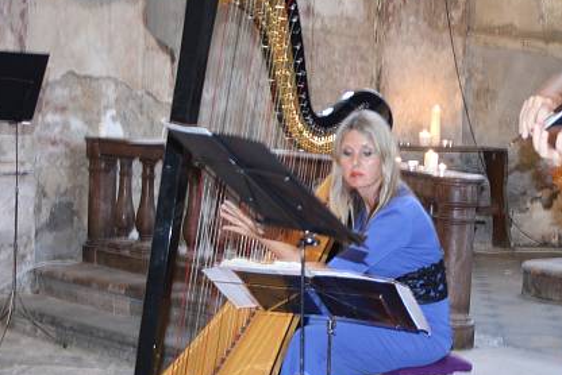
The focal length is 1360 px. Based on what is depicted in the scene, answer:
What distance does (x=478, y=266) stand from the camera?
355 inches

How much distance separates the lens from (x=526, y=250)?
10083mm

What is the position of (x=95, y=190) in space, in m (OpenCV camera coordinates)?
(-1.16, 0.02, 8.67)

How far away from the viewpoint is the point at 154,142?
8.33 metres

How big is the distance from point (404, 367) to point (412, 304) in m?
0.79

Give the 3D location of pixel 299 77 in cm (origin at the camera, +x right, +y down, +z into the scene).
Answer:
(6, -34, 424)

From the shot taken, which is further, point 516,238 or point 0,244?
point 516,238

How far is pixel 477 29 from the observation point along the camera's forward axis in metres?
10.3

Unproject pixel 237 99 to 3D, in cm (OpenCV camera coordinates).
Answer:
(-26, -53, 824)

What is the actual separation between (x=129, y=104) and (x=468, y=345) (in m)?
3.78

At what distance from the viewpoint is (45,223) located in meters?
8.80

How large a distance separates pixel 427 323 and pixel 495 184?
242 inches

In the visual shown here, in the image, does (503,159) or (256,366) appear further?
(503,159)

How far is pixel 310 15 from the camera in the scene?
985cm

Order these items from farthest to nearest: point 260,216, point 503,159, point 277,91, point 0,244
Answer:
1. point 503,159
2. point 0,244
3. point 277,91
4. point 260,216

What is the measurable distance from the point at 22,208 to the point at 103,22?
1381 mm

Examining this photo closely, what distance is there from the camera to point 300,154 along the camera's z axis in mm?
4918

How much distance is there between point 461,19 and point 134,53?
2617mm

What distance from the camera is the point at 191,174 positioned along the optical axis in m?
3.78

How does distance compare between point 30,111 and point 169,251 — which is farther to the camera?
point 30,111

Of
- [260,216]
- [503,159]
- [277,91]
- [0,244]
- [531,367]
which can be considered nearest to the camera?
[260,216]

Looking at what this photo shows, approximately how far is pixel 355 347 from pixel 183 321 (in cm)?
341

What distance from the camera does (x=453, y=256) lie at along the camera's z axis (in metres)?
5.77
